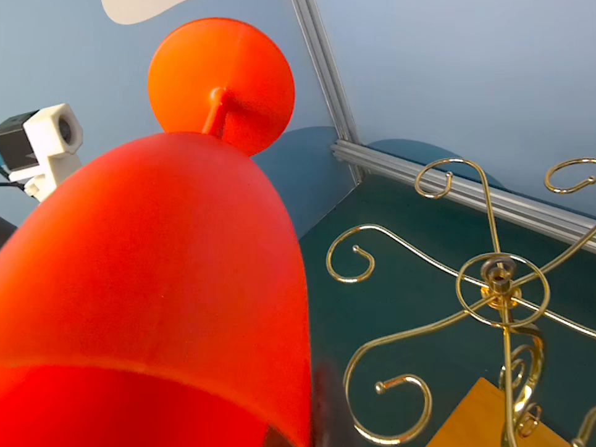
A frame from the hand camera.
### How far is point column 221, row 34 to the bowl near column 120, row 289?
120 mm

### Please estimate how far point column 216, row 286 lies from point column 291, row 350.
19 mm

### Which has the lower depth value, point column 239, row 4 or point column 215, row 33?
point column 215, row 33

### I want to know how far the bowl near column 120, row 289 is from the camera.
67 mm

### How far does the camera sit from point column 396, row 113?
821 mm

### What distance separates point column 233, row 100 from the camera?
166 mm

### Of point column 291, row 350 and point column 221, row 34, which has the smaller depth?
point column 291, row 350

